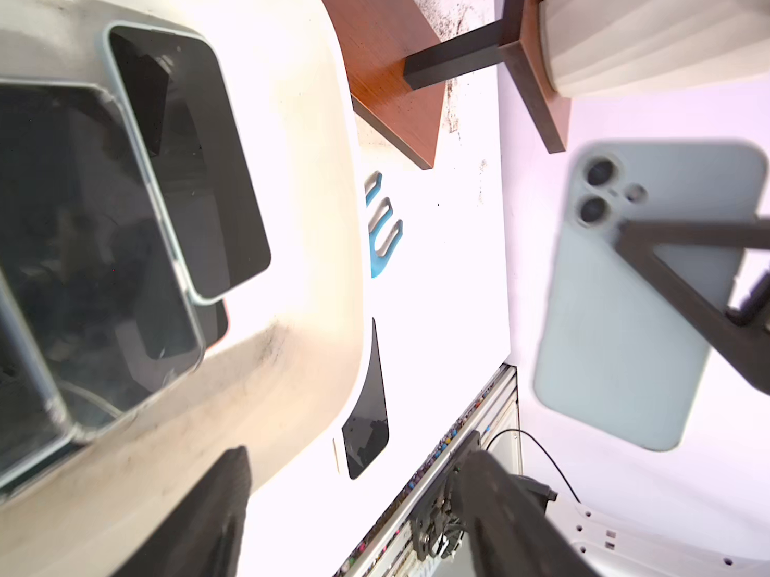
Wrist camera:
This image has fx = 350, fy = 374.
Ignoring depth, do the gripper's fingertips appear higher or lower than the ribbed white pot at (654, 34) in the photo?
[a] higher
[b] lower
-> [b] lower
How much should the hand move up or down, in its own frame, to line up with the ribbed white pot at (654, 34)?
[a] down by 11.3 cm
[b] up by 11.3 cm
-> [b] up by 11.3 cm
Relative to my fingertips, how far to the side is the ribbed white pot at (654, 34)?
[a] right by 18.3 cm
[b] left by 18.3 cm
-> [a] right by 18.3 cm
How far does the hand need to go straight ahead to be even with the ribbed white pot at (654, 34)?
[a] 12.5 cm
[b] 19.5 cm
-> [b] 19.5 cm
